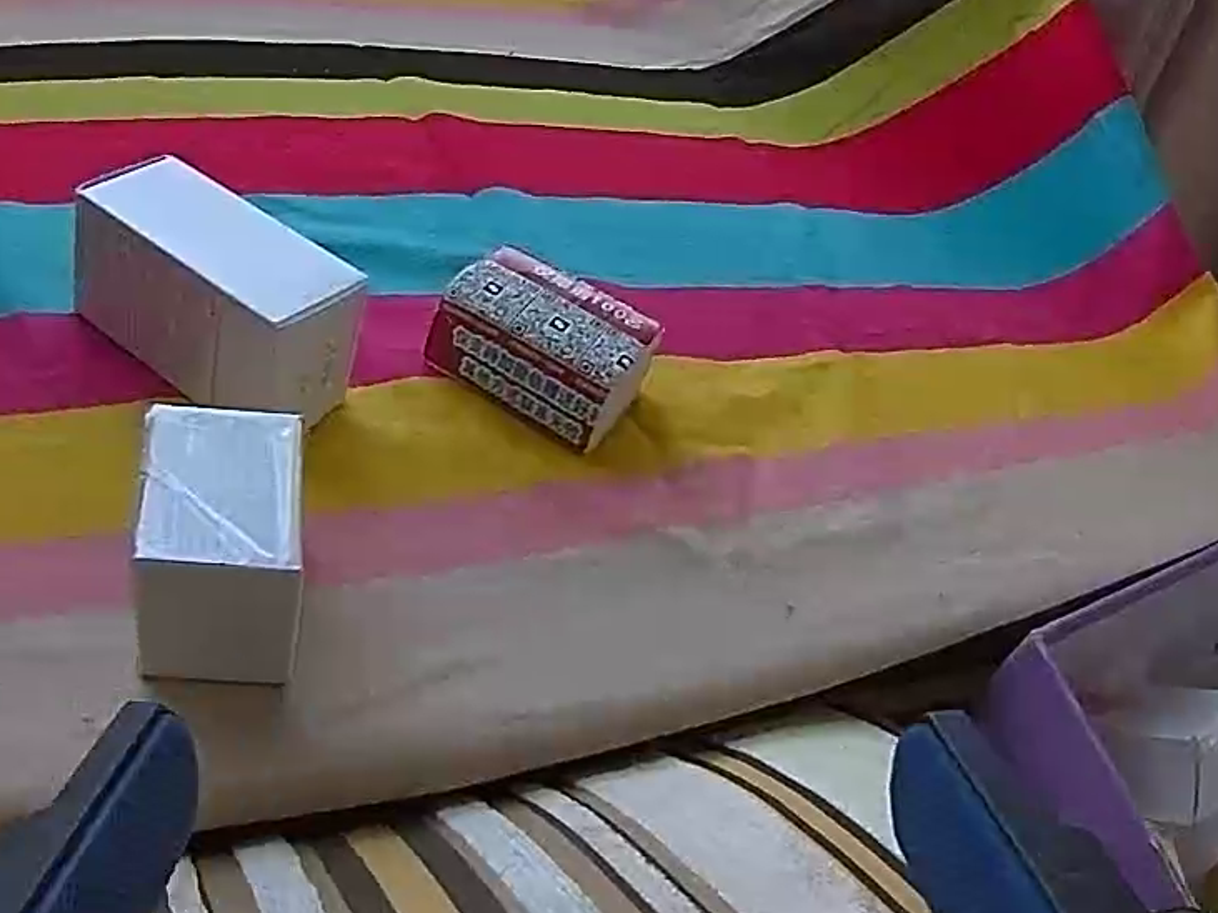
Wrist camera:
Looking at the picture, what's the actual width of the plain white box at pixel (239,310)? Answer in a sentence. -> The physical width of the plain white box at pixel (239,310) comes out to 5.1 centimeters.
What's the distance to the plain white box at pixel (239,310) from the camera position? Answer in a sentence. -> The distance between the lens and the plain white box at pixel (239,310) is 23.5 centimeters.
